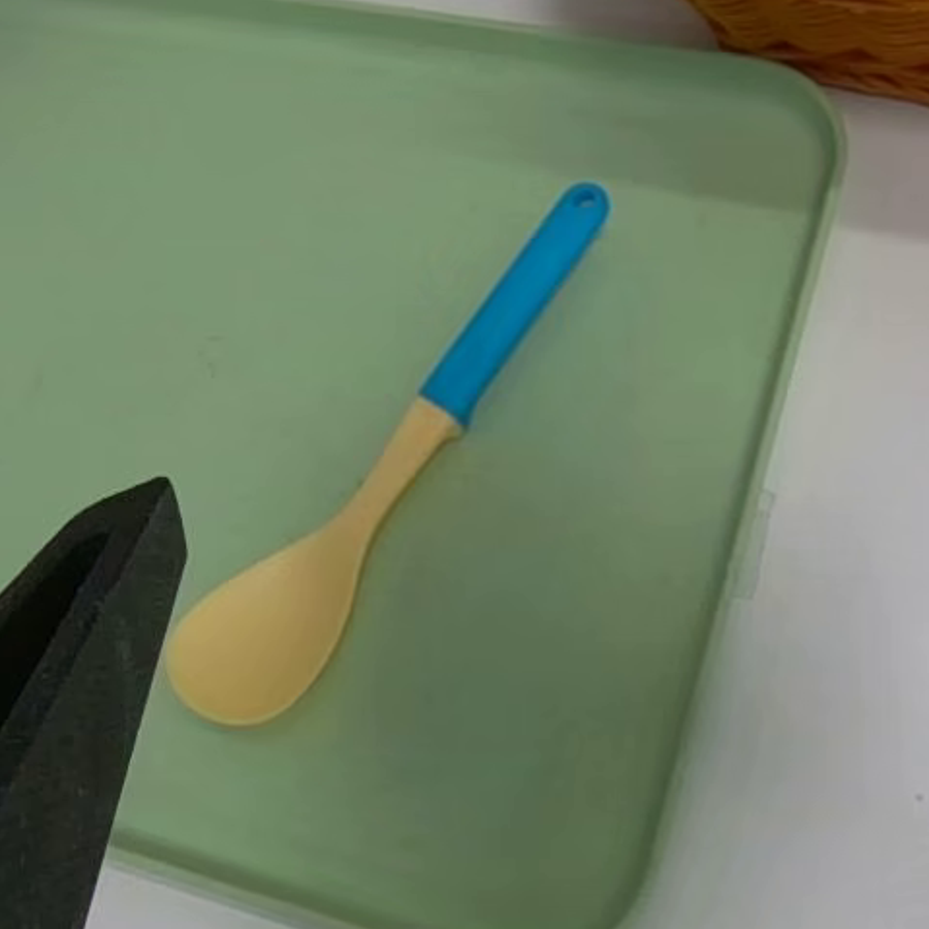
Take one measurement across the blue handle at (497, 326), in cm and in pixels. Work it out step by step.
Real size ≈ 7.7 cm
Edge pixels: (443, 407), (595, 185)
Apparent size = √((595 − 443)² + (407 − 185)²) = 269 px
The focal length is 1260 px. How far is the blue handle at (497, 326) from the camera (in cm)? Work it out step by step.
Distance from the camera = focal length × real size ÷ apparent size = 1260 × 7.7 ÷ 269 = 36.1 cm
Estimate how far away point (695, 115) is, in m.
0.38
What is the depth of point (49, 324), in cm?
38.9
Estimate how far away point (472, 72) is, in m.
0.40
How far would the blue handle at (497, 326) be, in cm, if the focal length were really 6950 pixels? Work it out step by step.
Distance from the camera = focal length × real size ÷ apparent size = 6950 × 7.7 ÷ 269 = 198.9 cm
